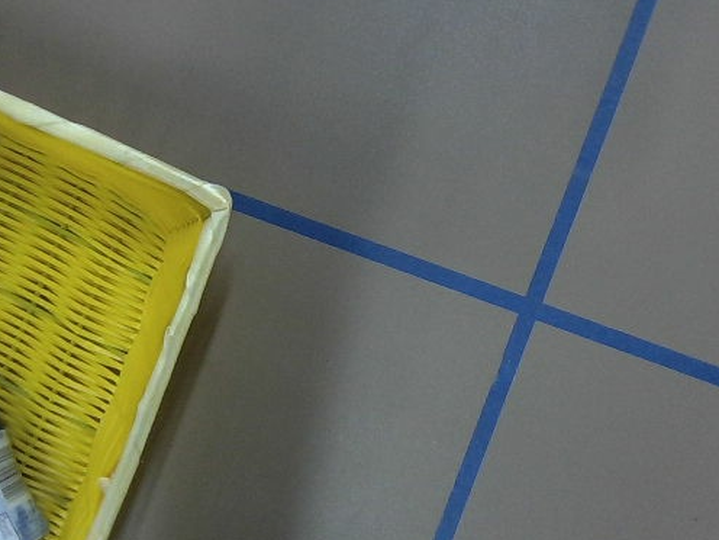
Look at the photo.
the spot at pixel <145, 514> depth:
14.6 inches
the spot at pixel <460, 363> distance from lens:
14.5 inches
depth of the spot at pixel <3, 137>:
14.3 inches
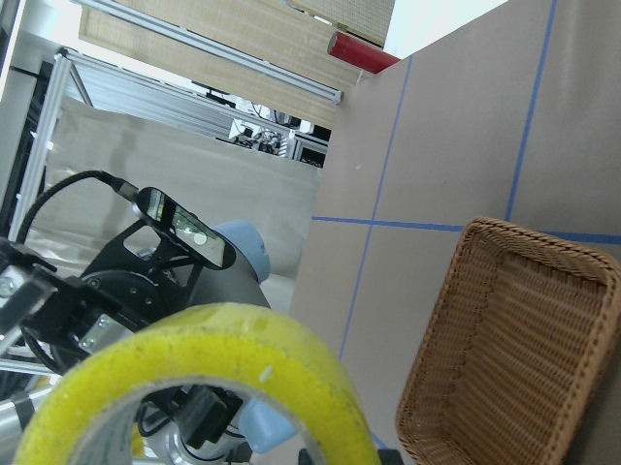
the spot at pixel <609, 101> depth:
21.1 inches
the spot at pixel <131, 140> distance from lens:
68.2 inches
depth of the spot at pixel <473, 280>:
24.8 inches
